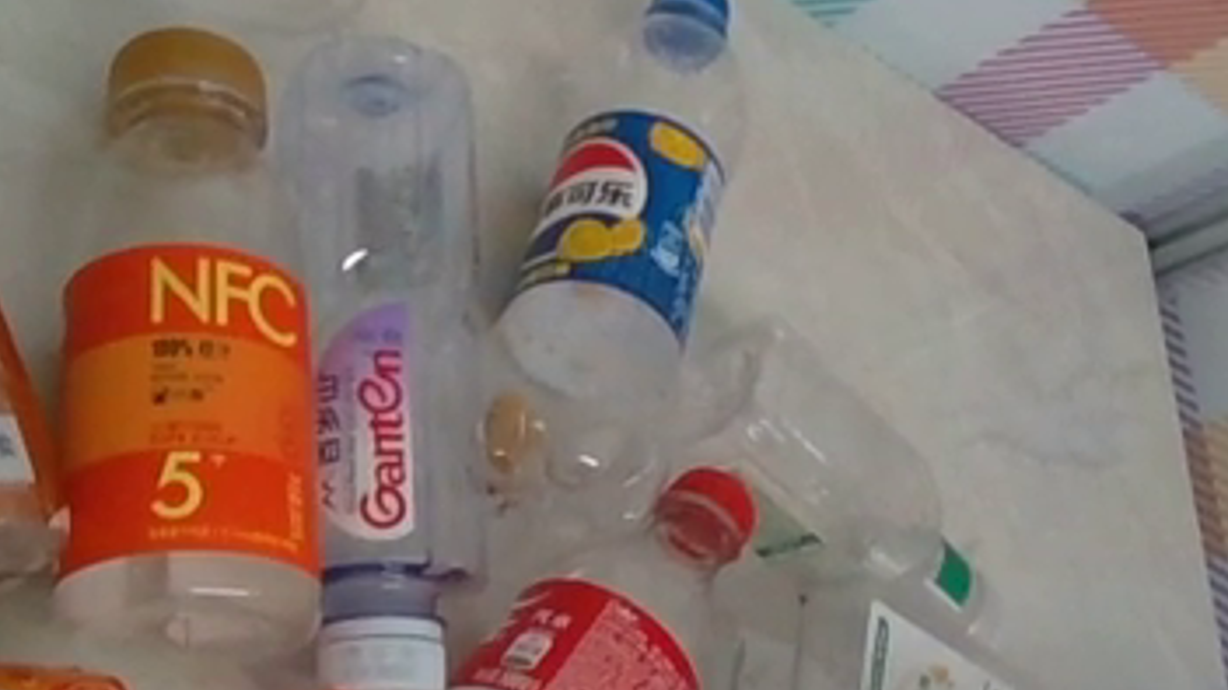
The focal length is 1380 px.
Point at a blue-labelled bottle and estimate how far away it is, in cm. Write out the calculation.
Pixel: (600, 313)
Endpoints: (558, 165), (716, 208)
Apparent size = √((716 - 558)² + (208 - 165)²) = 164 px
Physical size ≈ 5.3 cm
Distance from the camera = focal length · physical size / apparent size = 1380 · 5.3 / 164 = 44.6 cm
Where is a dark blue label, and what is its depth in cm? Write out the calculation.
Pixel: (627, 208)
Endpoints: (549, 192), (707, 237)
Apparent size = √((707 - 549)² + (237 - 192)²) = 164 px
Physical size ≈ 5.2 cm
Distance from the camera = focal length · physical size / apparent size = 1380 · 5.2 / 164 = 43.8 cm
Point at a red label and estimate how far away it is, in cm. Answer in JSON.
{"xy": [575, 653], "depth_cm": 36.1}
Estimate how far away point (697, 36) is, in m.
0.503
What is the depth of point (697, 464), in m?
0.449
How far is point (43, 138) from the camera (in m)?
0.355
